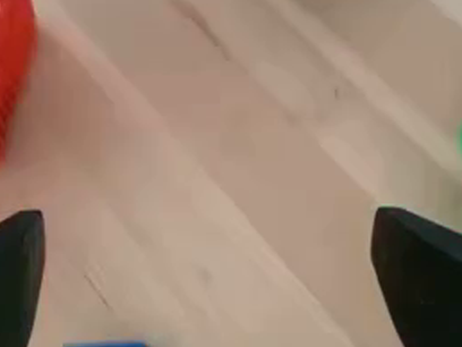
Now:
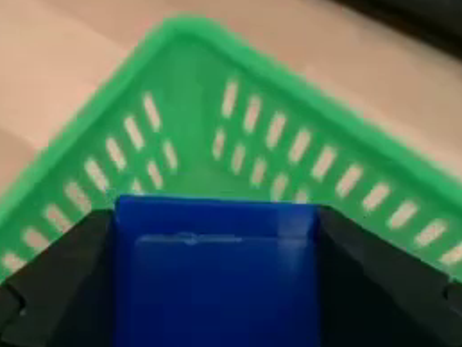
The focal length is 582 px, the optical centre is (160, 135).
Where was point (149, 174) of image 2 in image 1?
out of view
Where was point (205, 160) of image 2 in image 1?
out of view
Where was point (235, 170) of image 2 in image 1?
out of view
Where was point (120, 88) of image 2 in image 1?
out of view
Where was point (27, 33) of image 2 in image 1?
out of view
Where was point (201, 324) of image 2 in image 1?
out of view
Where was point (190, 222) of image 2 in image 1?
out of view
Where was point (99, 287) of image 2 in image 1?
on the gripper
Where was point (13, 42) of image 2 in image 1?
out of view
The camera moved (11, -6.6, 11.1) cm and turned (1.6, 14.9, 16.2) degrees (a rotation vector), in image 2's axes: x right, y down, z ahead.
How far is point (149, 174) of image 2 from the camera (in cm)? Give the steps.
Same point in image 1: out of view, so can't triangulate
Depth by eye ~ 15.9 cm
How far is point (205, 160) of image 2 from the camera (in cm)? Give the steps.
Same point in image 1: out of view, so can't triangulate
Depth by eye ~ 17.0 cm
